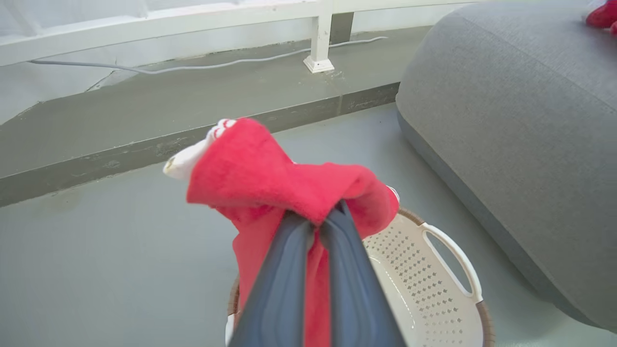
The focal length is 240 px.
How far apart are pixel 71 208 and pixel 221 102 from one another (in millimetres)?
384

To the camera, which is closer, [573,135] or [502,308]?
[573,135]

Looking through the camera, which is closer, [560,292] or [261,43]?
[560,292]

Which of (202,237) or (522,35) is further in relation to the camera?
(202,237)

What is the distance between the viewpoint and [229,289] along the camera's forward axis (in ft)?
1.310

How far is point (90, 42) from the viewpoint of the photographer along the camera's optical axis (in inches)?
16.71

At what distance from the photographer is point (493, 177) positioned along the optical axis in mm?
363

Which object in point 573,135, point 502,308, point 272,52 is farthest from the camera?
point 272,52

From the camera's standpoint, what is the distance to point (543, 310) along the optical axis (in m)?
0.396

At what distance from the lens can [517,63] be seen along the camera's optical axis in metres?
0.310

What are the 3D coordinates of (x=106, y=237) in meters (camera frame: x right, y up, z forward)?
(-0.384, -0.135, 0.436)

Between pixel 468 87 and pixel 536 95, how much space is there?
0.089 metres

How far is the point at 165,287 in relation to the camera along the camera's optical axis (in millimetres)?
394

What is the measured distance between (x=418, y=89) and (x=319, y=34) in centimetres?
30.4

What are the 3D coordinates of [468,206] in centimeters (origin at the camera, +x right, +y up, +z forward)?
(30.8, -7.5, 44.7)

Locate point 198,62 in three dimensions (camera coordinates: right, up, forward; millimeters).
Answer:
(-325, 309, 691)

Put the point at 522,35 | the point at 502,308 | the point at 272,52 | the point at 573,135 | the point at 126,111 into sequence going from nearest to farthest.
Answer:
the point at 573,135, the point at 522,35, the point at 502,308, the point at 126,111, the point at 272,52

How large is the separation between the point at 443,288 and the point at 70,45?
75.1 centimetres

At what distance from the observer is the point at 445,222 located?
19.24 inches

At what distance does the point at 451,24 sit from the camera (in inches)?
15.23

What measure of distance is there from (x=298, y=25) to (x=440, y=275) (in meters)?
0.794

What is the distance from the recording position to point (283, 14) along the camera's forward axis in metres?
0.527

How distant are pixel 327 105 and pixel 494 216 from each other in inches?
16.76
